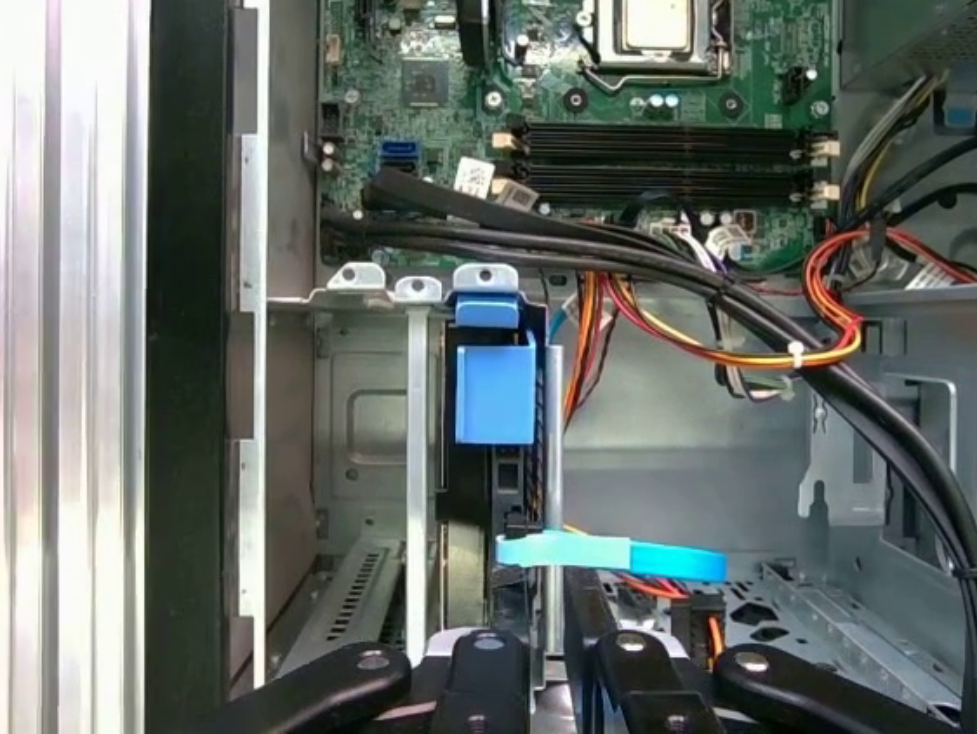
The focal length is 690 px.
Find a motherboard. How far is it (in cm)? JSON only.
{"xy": [557, 56], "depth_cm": 32.6}
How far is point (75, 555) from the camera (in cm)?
33.6
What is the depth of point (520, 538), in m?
0.182
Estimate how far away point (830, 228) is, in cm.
31.9
